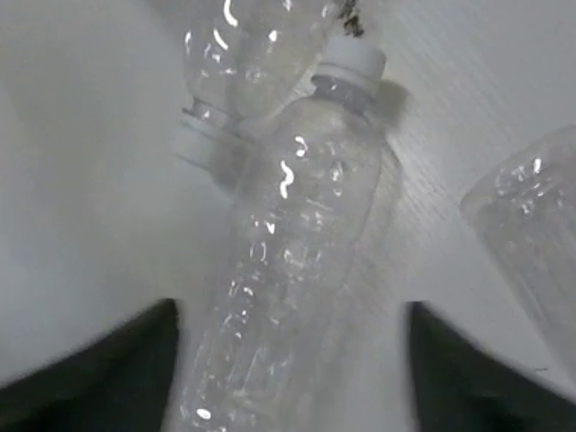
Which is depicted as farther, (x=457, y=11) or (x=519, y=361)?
(x=457, y=11)

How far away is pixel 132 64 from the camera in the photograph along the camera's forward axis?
367 millimetres

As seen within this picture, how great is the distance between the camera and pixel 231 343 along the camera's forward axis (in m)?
0.33

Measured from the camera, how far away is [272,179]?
0.33 meters

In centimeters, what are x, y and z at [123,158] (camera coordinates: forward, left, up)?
(36.2, 9.8, 3.4)

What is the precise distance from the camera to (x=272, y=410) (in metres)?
0.32

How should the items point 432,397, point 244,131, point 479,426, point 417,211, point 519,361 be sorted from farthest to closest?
point 244,131
point 417,211
point 519,361
point 432,397
point 479,426

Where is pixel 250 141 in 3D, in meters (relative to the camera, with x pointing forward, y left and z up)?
(0.335, 0.020, 0.041)

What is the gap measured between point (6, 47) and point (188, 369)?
0.803 feet

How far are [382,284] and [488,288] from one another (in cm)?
5.2

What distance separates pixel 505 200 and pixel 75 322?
0.26 meters

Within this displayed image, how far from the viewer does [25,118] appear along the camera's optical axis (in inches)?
15.35

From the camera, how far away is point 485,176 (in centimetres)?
29.1

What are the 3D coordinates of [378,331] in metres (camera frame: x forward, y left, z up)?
(0.301, -0.046, -0.059)

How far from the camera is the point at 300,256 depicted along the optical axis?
1.047 feet

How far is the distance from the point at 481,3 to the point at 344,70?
0.08m

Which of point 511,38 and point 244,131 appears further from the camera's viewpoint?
point 244,131

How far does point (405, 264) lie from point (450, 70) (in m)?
0.10

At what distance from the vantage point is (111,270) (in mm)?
357

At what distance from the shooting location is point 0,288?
38.3cm

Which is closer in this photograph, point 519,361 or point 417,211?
point 519,361

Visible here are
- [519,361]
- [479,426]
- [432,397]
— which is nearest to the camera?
[479,426]

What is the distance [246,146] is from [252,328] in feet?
0.33
